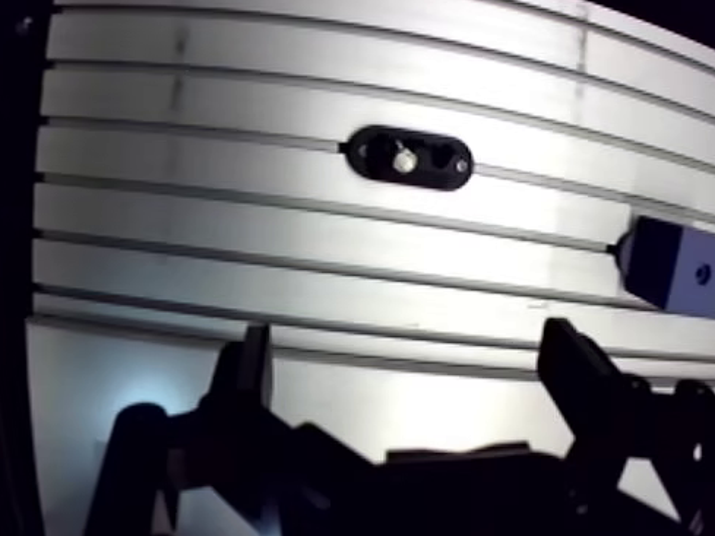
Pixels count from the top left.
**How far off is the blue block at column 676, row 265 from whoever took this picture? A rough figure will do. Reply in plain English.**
About 0.43 metres.

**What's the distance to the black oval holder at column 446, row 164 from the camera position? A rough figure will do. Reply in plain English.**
About 0.45 metres from the camera.

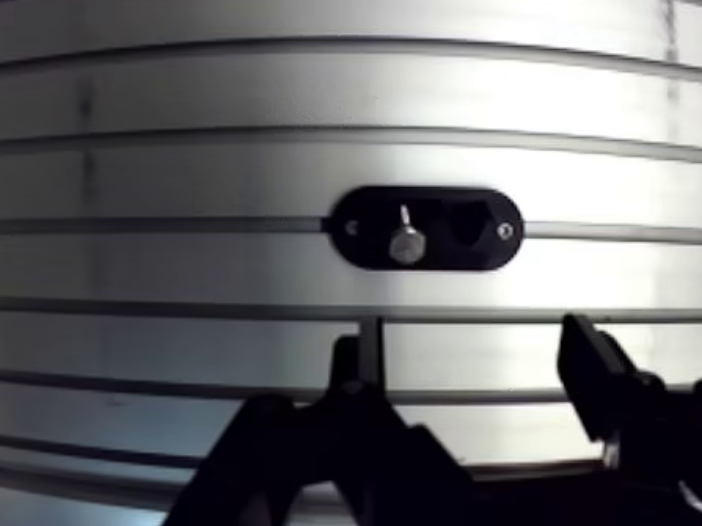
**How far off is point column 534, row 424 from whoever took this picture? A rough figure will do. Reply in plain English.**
About 0.35 metres.

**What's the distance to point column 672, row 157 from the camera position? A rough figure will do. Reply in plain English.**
About 0.32 metres from the camera.

